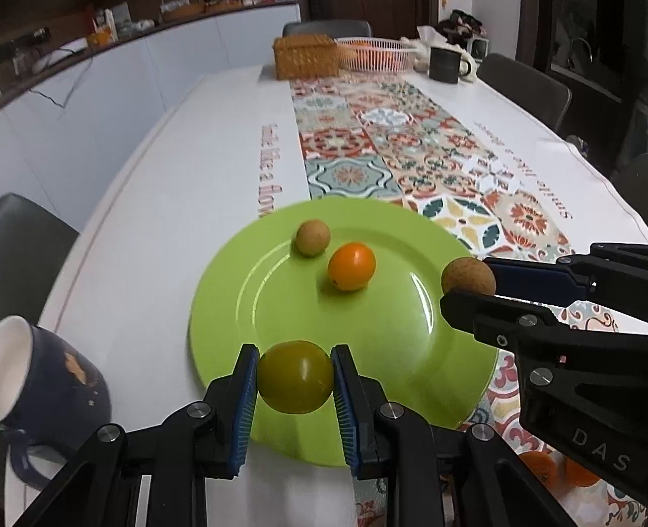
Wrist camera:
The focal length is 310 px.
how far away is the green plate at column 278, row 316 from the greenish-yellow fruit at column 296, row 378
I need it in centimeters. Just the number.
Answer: 11.6
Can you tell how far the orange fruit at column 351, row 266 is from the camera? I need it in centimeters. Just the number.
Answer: 21.1
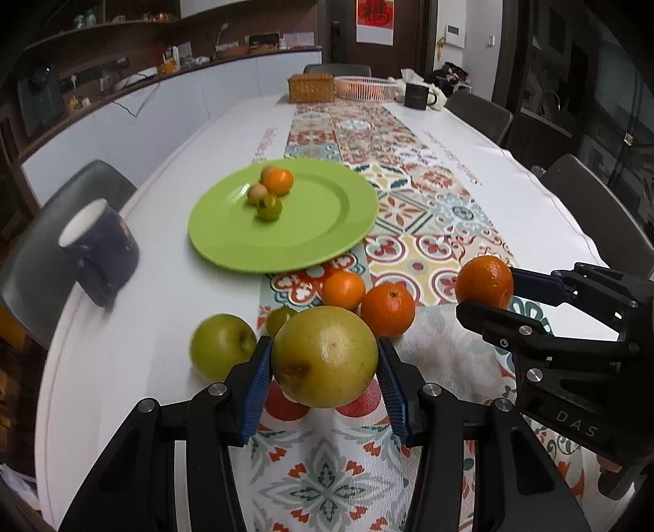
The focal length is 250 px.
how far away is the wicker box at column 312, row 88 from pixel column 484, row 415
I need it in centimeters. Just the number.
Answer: 91.8
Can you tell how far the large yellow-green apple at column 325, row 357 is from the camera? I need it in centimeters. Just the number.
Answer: 9.0
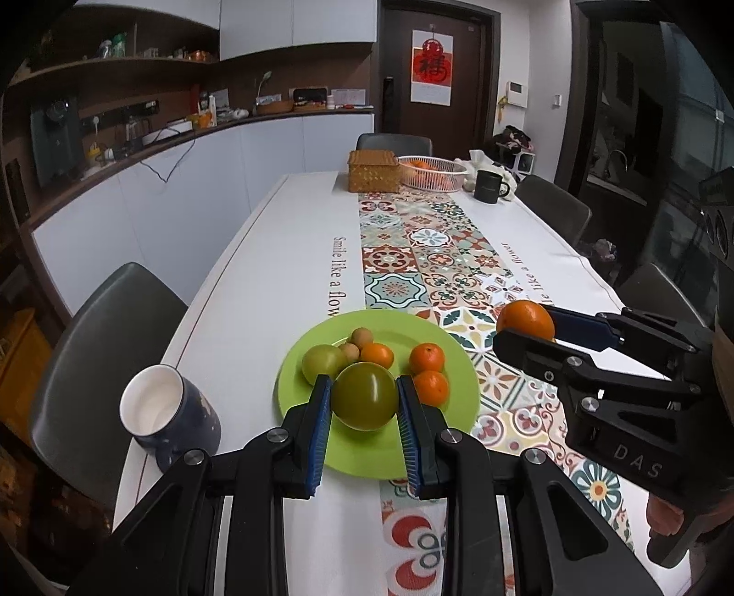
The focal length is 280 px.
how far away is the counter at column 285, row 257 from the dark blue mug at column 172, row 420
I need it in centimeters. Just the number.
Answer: 39.1
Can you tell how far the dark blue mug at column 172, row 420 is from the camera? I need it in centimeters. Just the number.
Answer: 18.0
